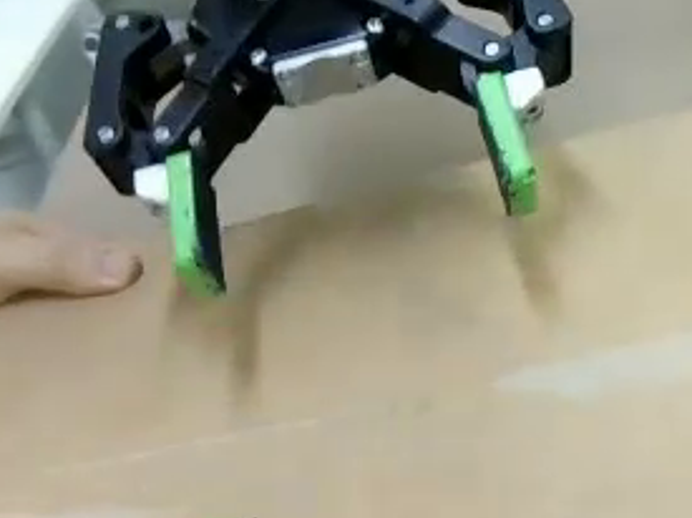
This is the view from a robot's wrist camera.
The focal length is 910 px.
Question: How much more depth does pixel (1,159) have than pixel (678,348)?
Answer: 83.9 centimeters, approximately.

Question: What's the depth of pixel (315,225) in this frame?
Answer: Roughly 33.3 centimeters.

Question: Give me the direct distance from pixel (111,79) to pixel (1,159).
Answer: It's about 87.0 centimeters.

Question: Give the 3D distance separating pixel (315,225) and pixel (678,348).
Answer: I'd say 14.7 centimeters.

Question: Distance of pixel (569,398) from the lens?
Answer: About 23.2 centimeters.

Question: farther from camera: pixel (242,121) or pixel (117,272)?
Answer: I'd go with pixel (117,272).

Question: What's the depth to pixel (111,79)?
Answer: It's roughly 27.8 centimeters from the lens.

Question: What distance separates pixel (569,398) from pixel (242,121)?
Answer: About 13.5 centimeters.

